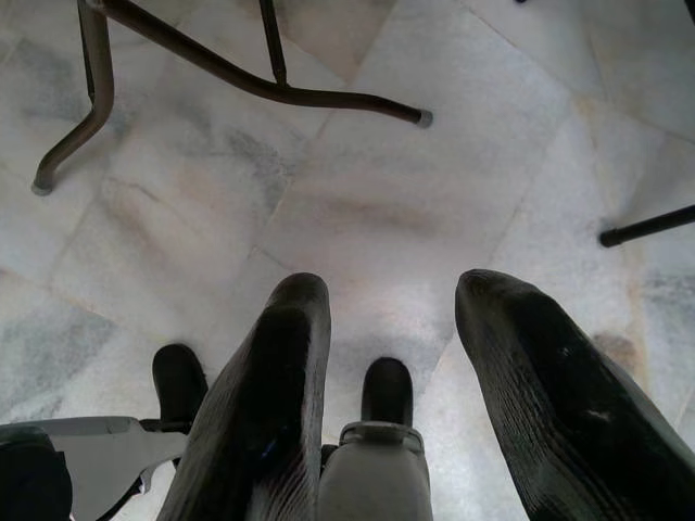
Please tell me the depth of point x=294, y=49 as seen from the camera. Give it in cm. About 72.8 cm.
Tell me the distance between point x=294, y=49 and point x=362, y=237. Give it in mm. About 340 mm.
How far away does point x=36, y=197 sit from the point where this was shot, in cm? About 72.3 cm.
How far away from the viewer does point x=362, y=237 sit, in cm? About 67.5 cm.
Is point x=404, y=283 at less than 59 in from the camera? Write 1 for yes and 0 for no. 1
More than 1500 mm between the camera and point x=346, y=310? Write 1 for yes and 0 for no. 0
